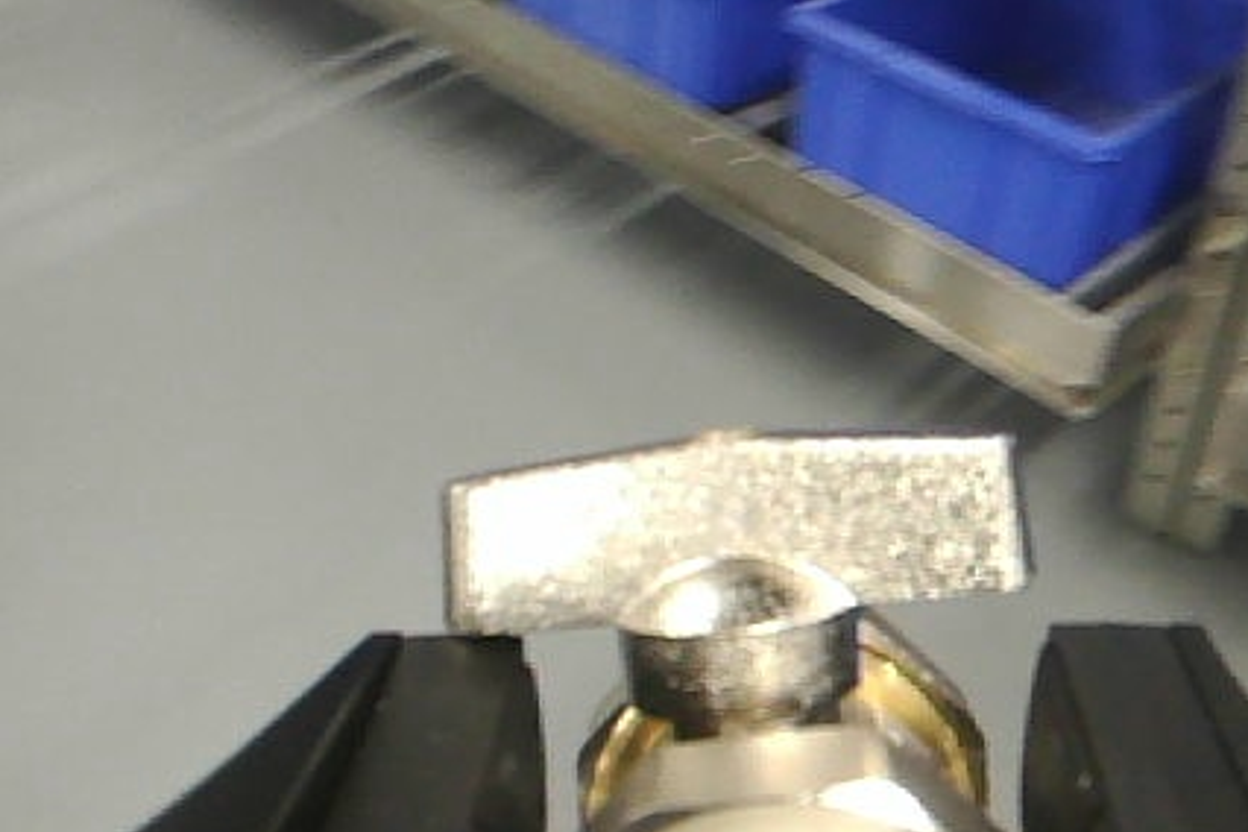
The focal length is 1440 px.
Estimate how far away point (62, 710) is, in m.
1.324
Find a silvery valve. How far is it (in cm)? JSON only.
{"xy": [730, 555], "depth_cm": 12.3}
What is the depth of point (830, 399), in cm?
166.0
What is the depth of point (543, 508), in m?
0.126
